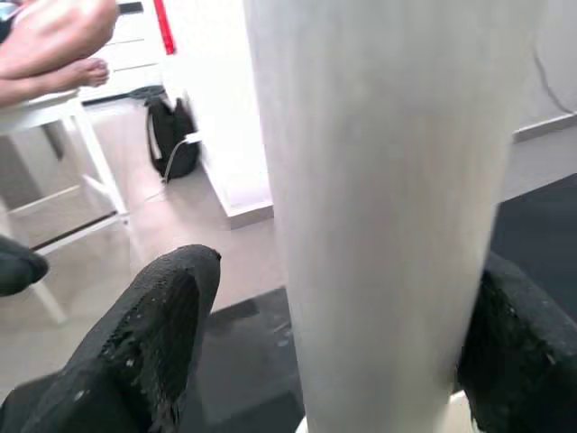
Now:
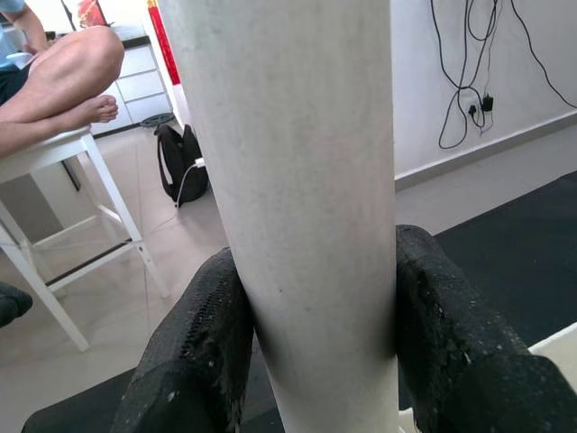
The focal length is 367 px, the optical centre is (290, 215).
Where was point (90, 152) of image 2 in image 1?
[77, 117]
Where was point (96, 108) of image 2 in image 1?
[86, 71]
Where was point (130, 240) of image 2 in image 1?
[114, 213]
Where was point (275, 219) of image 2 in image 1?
moved
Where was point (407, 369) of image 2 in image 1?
on the gripper
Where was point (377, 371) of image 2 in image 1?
on the gripper
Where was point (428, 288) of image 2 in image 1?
on the gripper
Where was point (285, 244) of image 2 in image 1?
moved
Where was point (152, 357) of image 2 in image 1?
on the gripper
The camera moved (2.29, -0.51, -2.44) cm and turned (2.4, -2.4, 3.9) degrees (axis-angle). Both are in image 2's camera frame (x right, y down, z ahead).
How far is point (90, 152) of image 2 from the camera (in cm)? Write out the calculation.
In image 1: (77, 117)
Lens distortion: small
Corrected for the turn = (77, 117) rotated by (-2.4, 2.4, -3.9) degrees = (94, 149)
Parallax in x = 94 − 90 = 4 px, too small to triangulate
Depth by eye ≈ 109.6 cm
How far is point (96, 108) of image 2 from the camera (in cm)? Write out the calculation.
In image 1: (86, 71)
Lens distortion: small
Corrected for the turn = (86, 71) rotated by (-2.4, 2.4, -3.9) degrees = (100, 104)
Parallax in x = 100 − 96 = 4 px, too small to triangulate
Depth by eye ≈ 107.7 cm
